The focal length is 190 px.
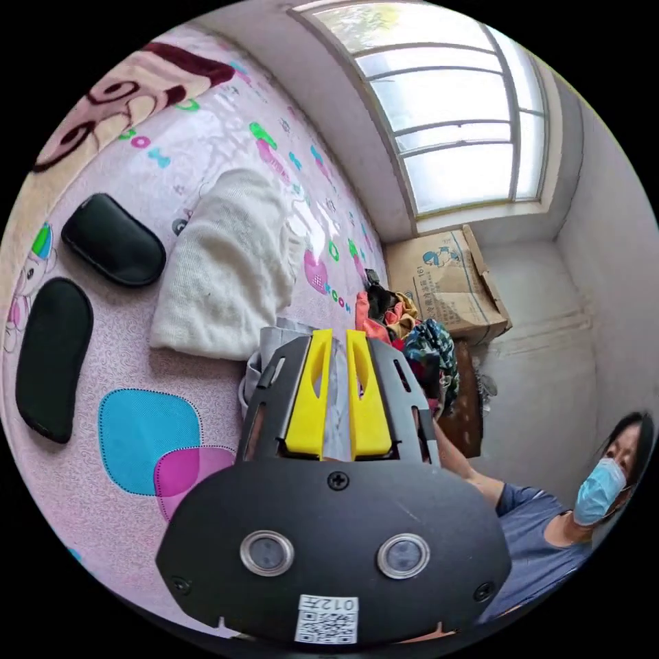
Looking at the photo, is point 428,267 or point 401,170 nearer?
point 401,170

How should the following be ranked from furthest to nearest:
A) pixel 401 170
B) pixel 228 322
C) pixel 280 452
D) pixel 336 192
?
pixel 401 170 > pixel 336 192 > pixel 228 322 > pixel 280 452

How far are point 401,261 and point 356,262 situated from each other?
3.212ft

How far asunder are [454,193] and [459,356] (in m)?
1.649

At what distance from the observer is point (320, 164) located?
73.1cm

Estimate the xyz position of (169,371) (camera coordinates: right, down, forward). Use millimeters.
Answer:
(-176, 38, 163)

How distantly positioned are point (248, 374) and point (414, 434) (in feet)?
0.640

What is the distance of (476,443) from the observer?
104.0 centimetres

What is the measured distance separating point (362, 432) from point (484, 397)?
1.680 meters

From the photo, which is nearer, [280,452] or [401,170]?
[280,452]

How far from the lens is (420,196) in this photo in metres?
1.549

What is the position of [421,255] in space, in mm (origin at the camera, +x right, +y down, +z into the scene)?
(811, -728, 1551)

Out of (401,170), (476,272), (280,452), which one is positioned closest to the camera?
(280,452)

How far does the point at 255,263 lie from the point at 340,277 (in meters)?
0.447

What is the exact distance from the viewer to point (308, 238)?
49.4cm

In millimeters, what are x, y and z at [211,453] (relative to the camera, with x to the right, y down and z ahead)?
(-146, 143, 181)

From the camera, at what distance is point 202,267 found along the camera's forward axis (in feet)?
0.559

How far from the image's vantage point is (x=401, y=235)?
1708mm

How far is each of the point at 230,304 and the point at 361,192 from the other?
62.86 inches

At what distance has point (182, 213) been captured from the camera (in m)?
0.183

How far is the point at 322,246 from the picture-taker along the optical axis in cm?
56.3

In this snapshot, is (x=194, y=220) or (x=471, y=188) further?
(x=471, y=188)

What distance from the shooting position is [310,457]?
0.200 feet
